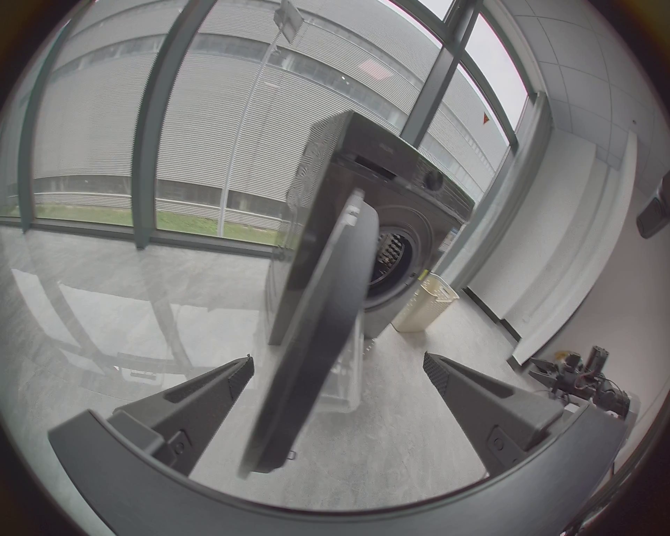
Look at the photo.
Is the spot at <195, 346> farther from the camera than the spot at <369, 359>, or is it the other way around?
The spot at <369, 359>.
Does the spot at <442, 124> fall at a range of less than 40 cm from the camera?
No.
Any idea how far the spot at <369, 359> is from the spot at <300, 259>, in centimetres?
Around 66.4 cm.
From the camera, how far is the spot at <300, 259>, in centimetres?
Around 48.3 cm.
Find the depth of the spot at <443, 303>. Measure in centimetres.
Around 102.9 cm.
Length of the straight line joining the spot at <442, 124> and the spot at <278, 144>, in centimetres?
Around 112.6 cm.
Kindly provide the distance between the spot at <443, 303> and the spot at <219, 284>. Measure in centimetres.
Around 131.3 cm.
